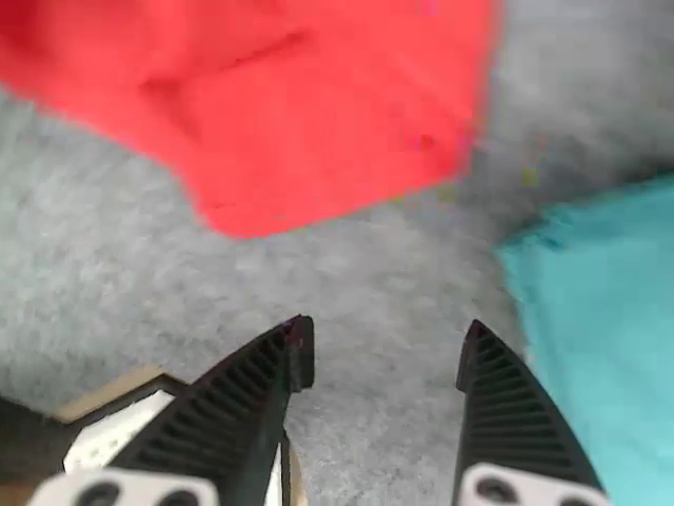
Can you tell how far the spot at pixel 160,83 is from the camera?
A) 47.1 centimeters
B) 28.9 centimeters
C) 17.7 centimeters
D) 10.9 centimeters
C) 17.7 centimeters
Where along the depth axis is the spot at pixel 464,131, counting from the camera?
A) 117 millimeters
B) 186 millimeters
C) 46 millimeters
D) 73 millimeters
B) 186 millimeters
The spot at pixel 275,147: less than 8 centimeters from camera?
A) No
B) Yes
A) No
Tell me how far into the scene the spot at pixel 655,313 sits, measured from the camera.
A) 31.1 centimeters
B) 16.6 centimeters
B) 16.6 centimeters
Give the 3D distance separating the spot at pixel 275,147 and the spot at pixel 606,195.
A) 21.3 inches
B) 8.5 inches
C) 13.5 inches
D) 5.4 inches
D) 5.4 inches
